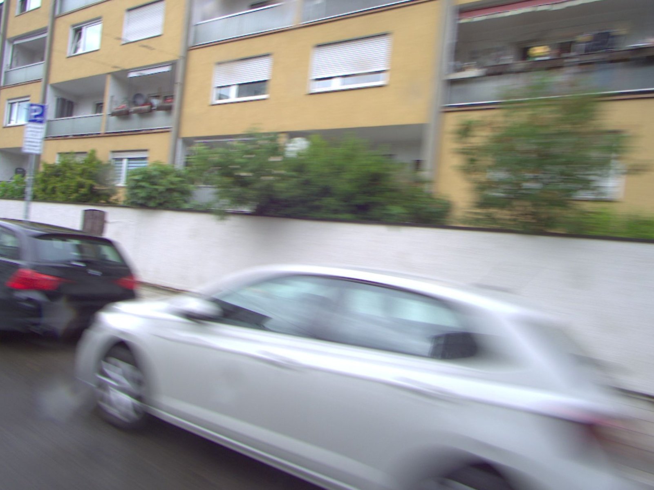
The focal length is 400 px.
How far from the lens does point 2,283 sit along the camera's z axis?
165 inches

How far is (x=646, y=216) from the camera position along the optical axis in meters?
8.13

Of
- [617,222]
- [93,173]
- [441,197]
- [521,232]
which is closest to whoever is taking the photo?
[521,232]

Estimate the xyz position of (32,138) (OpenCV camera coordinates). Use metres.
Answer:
(-6.39, -2.23, 8.54)

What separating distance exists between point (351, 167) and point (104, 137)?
43.4ft

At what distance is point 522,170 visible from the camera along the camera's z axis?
5.77 metres

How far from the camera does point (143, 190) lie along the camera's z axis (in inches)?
382

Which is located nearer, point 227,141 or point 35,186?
point 227,141

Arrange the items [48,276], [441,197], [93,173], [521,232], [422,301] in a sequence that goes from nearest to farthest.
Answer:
[422,301], [48,276], [521,232], [441,197], [93,173]

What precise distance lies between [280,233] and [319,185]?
124 cm

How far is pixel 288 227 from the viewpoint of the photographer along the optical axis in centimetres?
819

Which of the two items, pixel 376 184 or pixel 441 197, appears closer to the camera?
pixel 376 184

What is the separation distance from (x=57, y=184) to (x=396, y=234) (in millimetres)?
11204

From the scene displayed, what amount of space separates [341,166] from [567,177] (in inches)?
151

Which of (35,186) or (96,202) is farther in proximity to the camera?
(35,186)

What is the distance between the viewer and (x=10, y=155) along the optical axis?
69.9 ft

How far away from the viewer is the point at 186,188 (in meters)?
10.4

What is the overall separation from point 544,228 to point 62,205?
12.6m

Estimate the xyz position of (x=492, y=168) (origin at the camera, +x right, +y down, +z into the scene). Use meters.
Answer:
(2.44, -1.08, 6.12)

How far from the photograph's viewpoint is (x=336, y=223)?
7696 millimetres

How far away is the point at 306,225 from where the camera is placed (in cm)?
799

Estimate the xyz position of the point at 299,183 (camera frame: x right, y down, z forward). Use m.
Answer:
(-0.57, -1.19, 8.22)

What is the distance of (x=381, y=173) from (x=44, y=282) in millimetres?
5626
